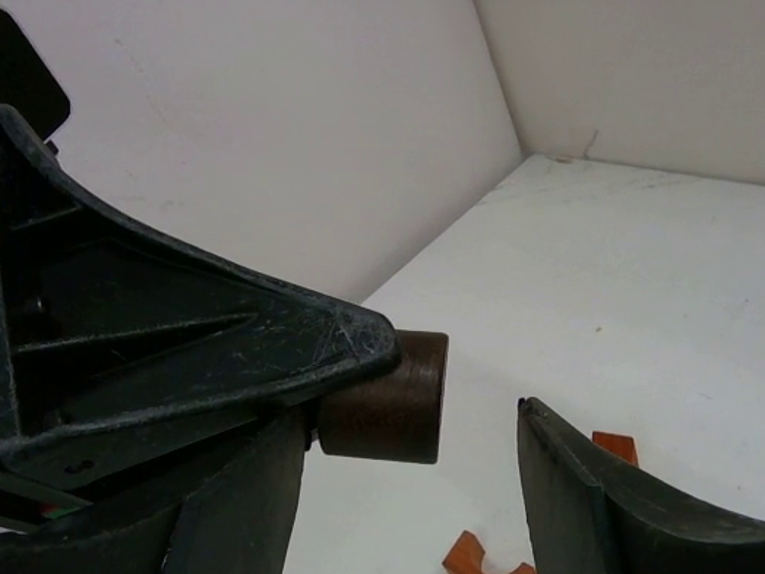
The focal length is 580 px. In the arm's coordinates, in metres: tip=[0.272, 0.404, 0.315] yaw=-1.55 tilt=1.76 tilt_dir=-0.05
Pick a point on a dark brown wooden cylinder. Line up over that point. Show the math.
Dark brown wooden cylinder: at (382, 394)
Going straight down, the gripper lands at: (409, 415)
Error right in the picture ≈ 0.000 m
Error up in the picture ≈ -0.008 m, after correcting for the viewing angle (in raw pixels, the point is above the landing spot)
Picture right, in the arm's axes = (cos(yaw), sin(yaw)) = (cos(-1.55), sin(-1.55)) = (0.021, -1.000)
Picture up, in the arm's axes = (-sin(yaw), cos(yaw)) = (1.000, 0.021)
Move = error right × picture right + error up × picture up = 0.000 × (0.021, -1.000) + (-0.008) × (1.000, 0.021) = (-0.008, 0.000) m
New position = tip + move = (0.272, 0.404) + (-0.008, 0.000) = (0.264, 0.404) m
Length of the move = √((-0.008)² + 0.000²) = 0.008 m
Already lined up (within 0.02 m)? 0.008 < 0.02, so yes
